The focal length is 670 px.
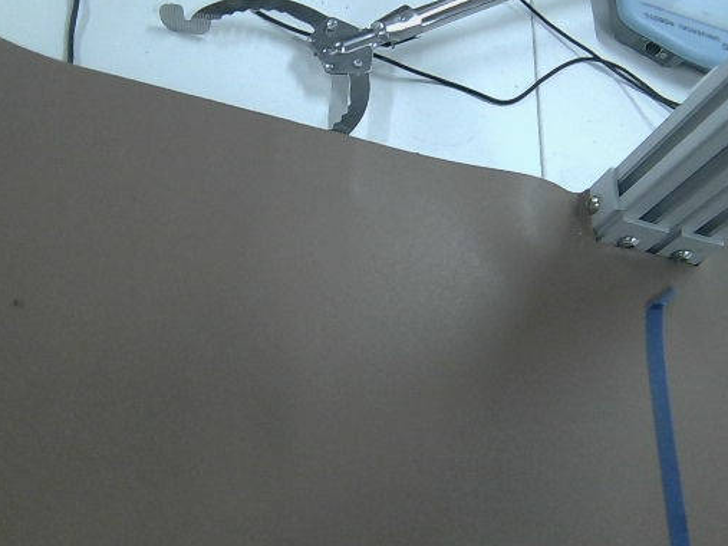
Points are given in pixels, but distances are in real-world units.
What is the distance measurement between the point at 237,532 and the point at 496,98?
399mm

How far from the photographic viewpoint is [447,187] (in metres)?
0.331

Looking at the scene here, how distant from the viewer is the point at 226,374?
0.850ft

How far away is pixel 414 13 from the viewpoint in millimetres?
494

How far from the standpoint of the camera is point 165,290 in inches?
10.52

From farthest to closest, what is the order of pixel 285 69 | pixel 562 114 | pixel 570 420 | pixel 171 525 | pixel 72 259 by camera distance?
1. pixel 562 114
2. pixel 285 69
3. pixel 570 420
4. pixel 72 259
5. pixel 171 525

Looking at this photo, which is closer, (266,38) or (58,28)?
(58,28)

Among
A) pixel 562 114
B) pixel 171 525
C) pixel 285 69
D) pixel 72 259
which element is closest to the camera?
pixel 171 525

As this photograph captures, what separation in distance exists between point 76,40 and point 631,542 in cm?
43.1

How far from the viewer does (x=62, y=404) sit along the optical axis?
23.8 centimetres

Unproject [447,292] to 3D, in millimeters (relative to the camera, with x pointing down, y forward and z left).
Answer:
(9, 304, -38)

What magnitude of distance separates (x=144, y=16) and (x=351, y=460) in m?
0.356

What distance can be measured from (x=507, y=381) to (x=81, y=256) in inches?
7.21

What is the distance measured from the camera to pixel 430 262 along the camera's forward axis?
309mm

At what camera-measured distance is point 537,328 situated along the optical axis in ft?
1.014

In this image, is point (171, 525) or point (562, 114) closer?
point (171, 525)

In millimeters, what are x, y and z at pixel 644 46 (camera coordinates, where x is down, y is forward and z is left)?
(-209, 602, -258)

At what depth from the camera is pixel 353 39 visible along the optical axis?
0.475 meters

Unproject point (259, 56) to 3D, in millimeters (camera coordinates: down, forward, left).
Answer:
(-155, 476, 75)

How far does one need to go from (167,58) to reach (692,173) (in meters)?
0.338

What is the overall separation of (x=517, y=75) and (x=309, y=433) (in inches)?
15.58

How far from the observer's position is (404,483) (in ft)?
0.850

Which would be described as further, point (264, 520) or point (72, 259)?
point (72, 259)
